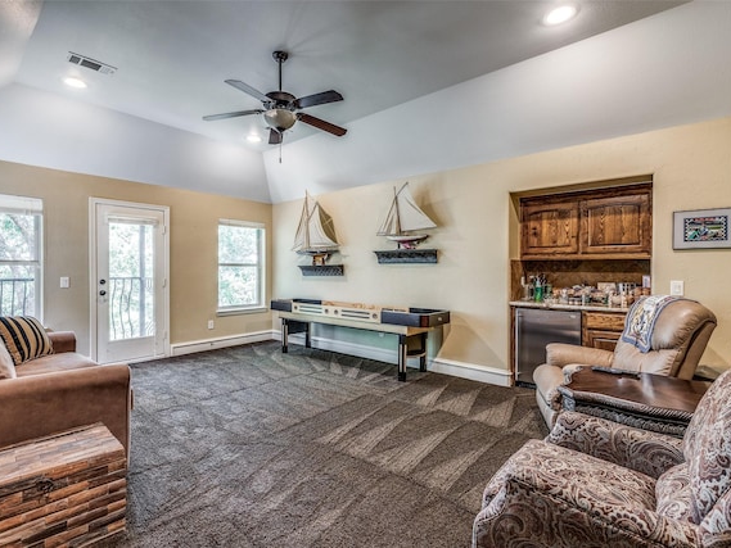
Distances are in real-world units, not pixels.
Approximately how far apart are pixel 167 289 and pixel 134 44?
3309 millimetres

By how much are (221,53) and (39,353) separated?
9.90 ft

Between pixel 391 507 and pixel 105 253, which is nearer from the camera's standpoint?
pixel 391 507

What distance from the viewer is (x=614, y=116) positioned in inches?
135

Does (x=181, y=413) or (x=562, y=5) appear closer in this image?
(x=562, y=5)

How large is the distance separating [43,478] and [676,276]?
4574 mm

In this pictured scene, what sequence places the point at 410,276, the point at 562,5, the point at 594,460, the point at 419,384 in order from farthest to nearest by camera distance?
1. the point at 410,276
2. the point at 419,384
3. the point at 562,5
4. the point at 594,460

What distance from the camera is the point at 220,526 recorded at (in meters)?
1.86

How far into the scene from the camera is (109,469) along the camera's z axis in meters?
1.76

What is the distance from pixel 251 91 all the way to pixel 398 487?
296 centimetres

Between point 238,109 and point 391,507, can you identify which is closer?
point 391,507

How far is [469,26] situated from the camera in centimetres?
280

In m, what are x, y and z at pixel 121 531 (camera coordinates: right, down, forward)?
(-1.18, 1.25, 1.78)

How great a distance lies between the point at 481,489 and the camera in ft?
7.30

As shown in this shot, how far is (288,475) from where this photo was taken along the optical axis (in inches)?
92.2

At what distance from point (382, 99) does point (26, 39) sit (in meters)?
3.03

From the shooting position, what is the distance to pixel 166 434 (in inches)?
114

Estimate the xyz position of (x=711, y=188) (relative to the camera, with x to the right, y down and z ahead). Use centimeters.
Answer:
(286, -71, 321)

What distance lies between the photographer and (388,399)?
12.3 ft

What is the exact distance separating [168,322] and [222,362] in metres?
1.06

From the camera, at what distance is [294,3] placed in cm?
253

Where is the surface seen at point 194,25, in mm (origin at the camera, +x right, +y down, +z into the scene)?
(-1267, -1842, 2741)

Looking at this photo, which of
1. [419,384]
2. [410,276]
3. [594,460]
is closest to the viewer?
[594,460]
